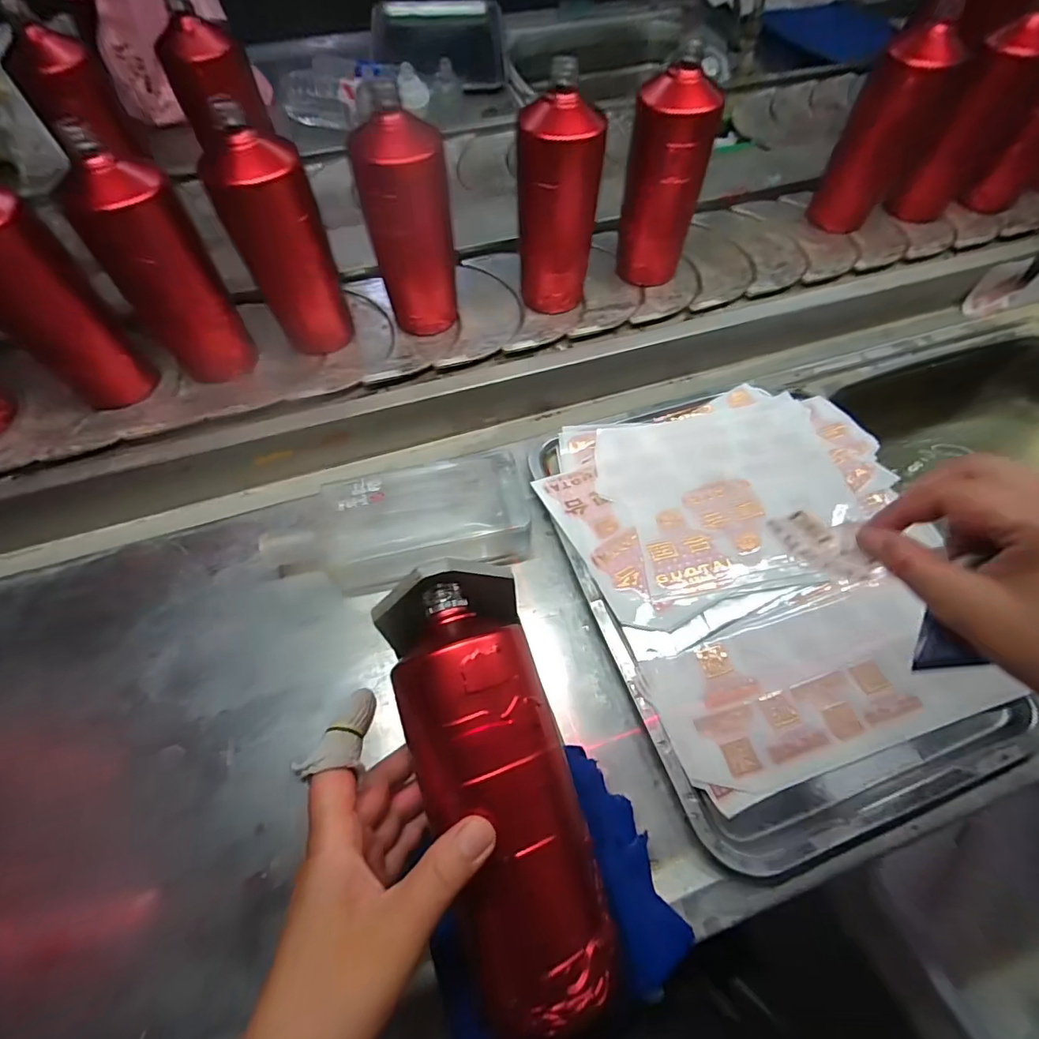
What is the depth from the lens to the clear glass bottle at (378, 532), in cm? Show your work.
Opposite edges: (261, 558), (529, 500)
Physical size across the view ≈ 24.1 cm
Size in pixels = sqrt((529 - 261)^2 + (558 - 500)^2) = 274 px
Focal length ≈ 500 px
Distance = focal length * physical size / size in pixels = 500 * 24.1 / 274 = 44.0 cm
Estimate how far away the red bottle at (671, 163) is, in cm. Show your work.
Opposite edges: (691, 38), (649, 287)
Physical size across the view ≈ 26.7 cm
Size in pixels = sqrt((691 - 649)^2 + (287 - 38)^2) = 253 px
Distance = focal length * physical size / size in pixels = 500 * 26.7 / 253 = 52.8 cm
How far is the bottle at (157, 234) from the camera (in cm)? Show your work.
Opposite edges: (62, 121), (245, 374)
Physical size across the view ≈ 28.6 cm
Size in pixels = sqrt((245 - 62)^2 + (374 - 121)^2) = 312 px
Distance = focal length * physical size / size in pixels = 500 * 28.6 / 312 = 45.8 cm
